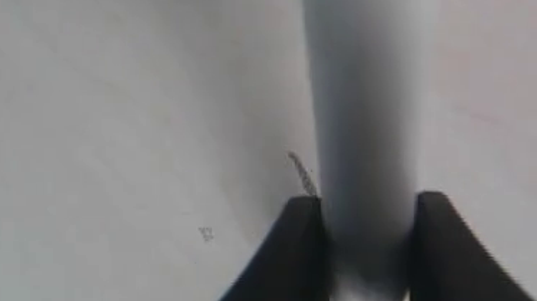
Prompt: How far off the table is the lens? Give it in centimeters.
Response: About 15.6 centimetres.

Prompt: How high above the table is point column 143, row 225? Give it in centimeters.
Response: About 0.0 centimetres.

